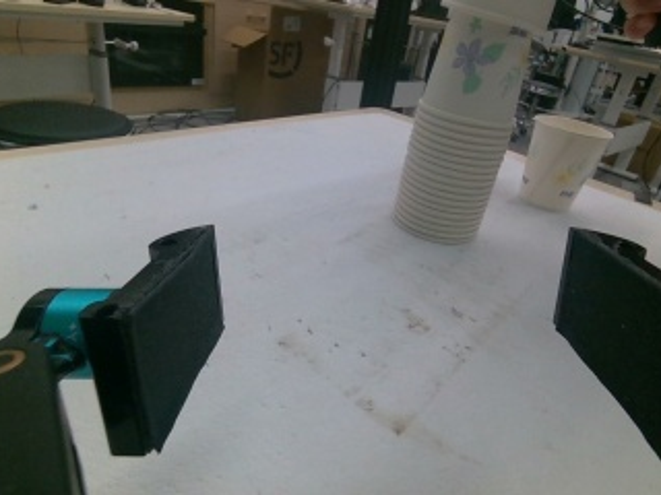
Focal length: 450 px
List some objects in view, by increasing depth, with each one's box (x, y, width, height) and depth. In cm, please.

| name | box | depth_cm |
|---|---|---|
| white paper cup | [423, 8, 108, 118] | 29.0 |
| stacked paper cups | [395, 0, 159, 243] | 30.8 |
| white paper cup | [521, 116, 92, 94] | 41.7 |
| cardboard box | [223, 6, 110, 116] | 252.5 |

